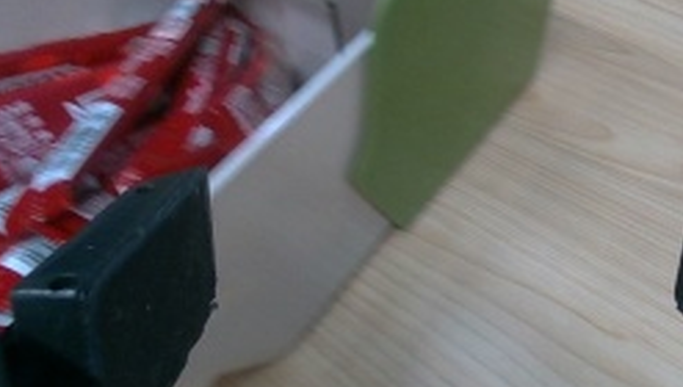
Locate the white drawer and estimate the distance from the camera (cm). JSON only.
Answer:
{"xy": [275, 219], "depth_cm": 16.8}

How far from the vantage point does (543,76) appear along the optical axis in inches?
12.15

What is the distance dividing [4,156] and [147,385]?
0.135 meters

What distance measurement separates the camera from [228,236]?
15.2 centimetres

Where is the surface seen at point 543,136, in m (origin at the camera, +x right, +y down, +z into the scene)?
(0.098, -0.027, 0.284)

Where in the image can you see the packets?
(37, 161)

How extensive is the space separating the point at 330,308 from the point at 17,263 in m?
0.118

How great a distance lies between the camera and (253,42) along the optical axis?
252 millimetres

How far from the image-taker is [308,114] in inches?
6.04

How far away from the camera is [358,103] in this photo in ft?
0.567

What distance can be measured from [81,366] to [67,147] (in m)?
0.115

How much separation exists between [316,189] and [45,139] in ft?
0.282

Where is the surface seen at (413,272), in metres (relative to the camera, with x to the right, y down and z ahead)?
(0.030, 0.032, 0.247)

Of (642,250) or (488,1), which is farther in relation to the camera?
(642,250)

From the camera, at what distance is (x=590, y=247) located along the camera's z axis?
246 mm

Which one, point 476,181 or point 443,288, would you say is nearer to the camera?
point 443,288

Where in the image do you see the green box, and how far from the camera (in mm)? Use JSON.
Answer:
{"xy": [452, 26], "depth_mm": 192}

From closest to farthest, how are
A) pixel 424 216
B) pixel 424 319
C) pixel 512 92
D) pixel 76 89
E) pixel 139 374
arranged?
1. pixel 139 374
2. pixel 76 89
3. pixel 424 319
4. pixel 424 216
5. pixel 512 92

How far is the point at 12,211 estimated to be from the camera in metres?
0.162

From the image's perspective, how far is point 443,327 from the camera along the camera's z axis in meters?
0.232
